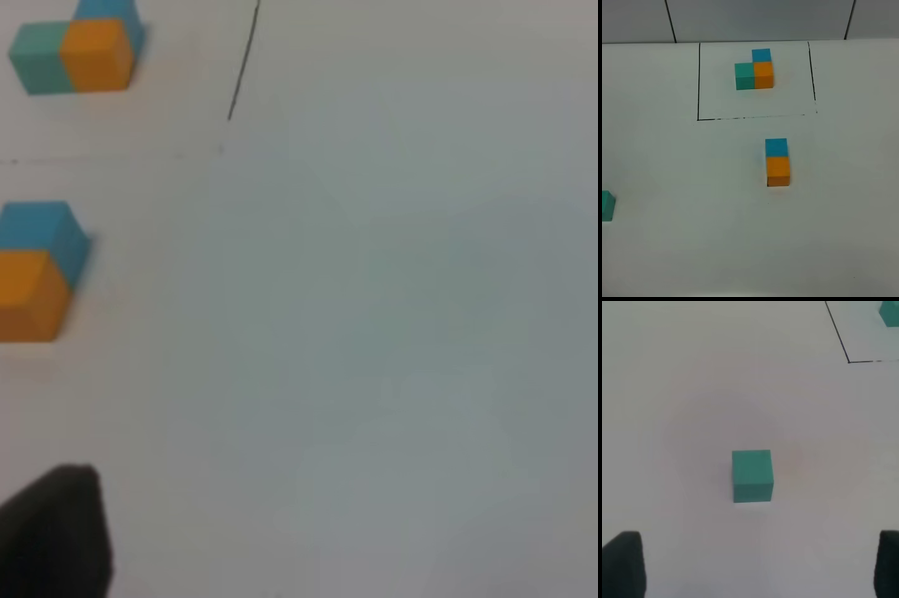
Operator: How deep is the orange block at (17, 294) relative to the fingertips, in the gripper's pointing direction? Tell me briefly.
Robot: 0.20 meters ahead.
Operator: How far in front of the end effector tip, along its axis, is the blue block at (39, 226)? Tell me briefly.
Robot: 0.24 meters in the pointing direction.
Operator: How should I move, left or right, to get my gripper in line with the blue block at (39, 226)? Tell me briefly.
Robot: Easy: left.
